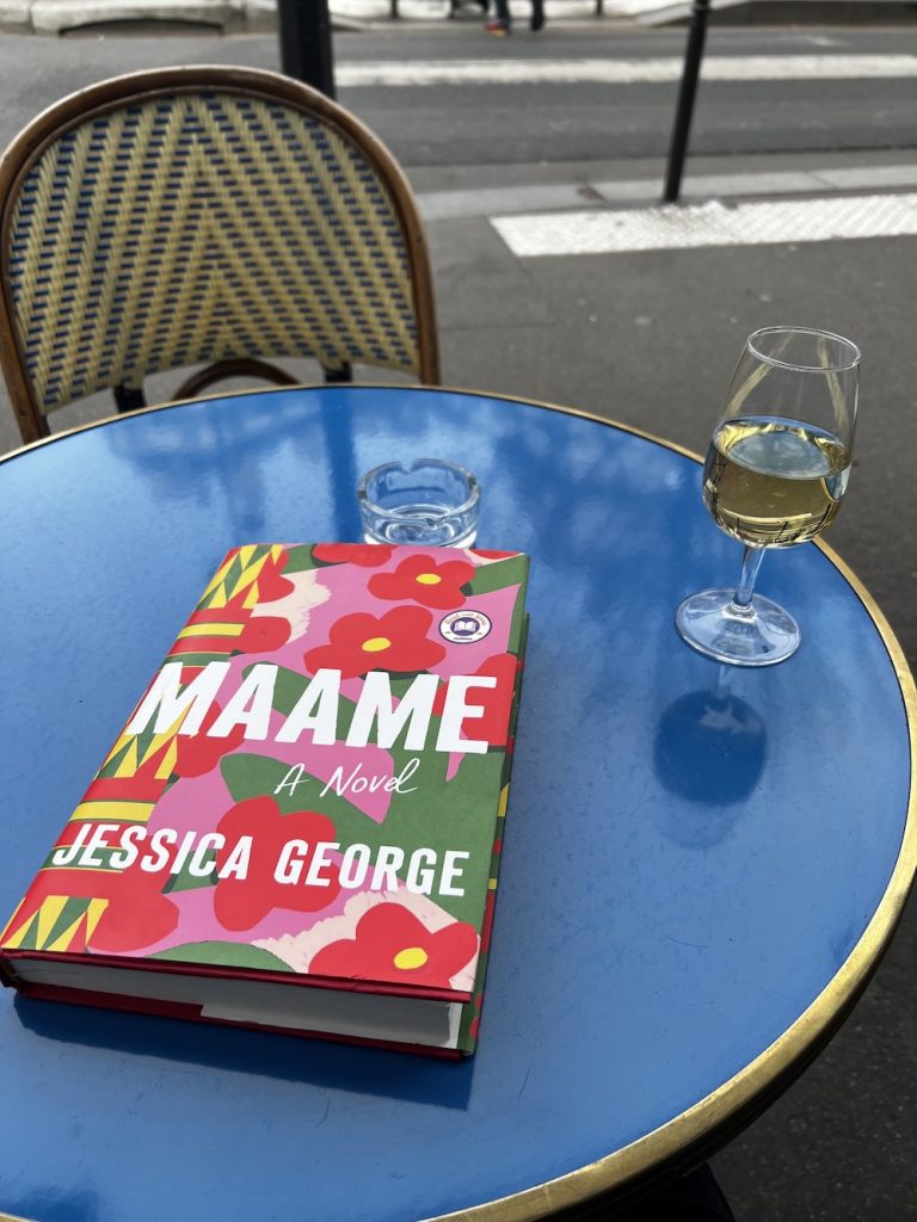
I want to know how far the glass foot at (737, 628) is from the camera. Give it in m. 0.677 meters.
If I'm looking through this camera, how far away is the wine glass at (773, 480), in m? 0.629 meters.
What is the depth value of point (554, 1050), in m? 0.498 meters.
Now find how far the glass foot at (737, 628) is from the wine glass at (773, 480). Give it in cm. 8.1 centimeters.
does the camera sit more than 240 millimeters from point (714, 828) Yes.
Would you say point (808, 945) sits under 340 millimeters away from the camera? No.
